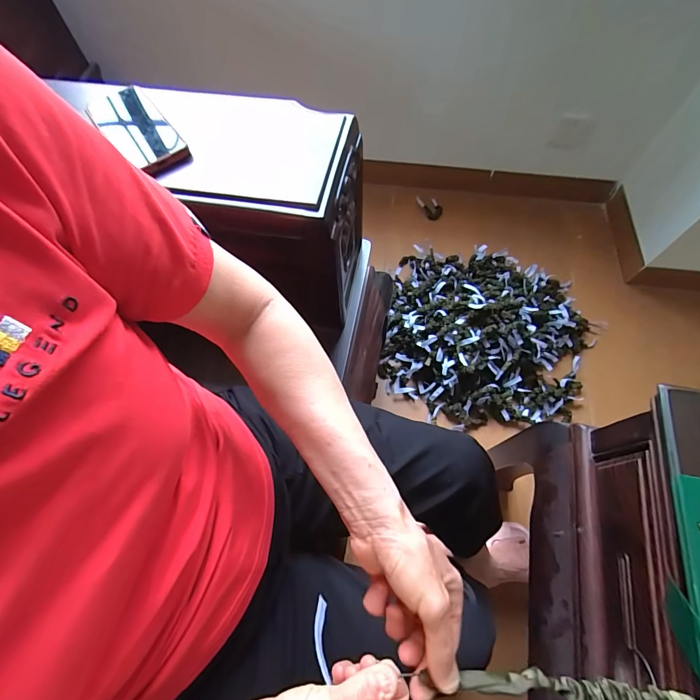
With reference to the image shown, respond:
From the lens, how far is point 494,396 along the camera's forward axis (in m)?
0.930

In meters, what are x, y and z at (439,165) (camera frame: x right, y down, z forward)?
(0.298, -0.612, 1.224)

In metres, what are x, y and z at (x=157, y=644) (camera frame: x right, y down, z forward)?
(-0.137, 0.209, 0.261)

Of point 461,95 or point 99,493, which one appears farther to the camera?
point 461,95

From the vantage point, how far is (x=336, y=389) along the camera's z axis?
1.032ft

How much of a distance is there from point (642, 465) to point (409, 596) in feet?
1.064

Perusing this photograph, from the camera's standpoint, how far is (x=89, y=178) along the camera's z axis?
0.571 ft

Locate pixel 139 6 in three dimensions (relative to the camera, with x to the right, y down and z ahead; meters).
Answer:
(-0.469, -0.768, 0.822)

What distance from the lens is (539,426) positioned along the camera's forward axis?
1.987 feet

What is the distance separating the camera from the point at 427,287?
1055 mm

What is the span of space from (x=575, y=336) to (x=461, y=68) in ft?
2.315

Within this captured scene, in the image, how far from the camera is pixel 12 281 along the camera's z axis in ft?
0.457

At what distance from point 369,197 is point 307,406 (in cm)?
117.7

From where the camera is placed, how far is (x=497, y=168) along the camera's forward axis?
1.174 meters

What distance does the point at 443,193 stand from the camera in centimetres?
130.0

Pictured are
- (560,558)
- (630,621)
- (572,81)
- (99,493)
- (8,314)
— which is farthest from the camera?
(572,81)

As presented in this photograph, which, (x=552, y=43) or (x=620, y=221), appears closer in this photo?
(x=552, y=43)

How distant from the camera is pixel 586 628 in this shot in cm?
42.6

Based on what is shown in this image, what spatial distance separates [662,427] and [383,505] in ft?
0.979

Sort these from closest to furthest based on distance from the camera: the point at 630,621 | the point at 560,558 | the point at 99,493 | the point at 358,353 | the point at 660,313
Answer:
the point at 99,493 → the point at 630,621 → the point at 560,558 → the point at 358,353 → the point at 660,313

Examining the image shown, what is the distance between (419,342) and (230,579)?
0.723 m

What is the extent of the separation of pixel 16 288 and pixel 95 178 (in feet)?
0.229

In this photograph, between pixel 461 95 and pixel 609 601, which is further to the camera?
pixel 461 95
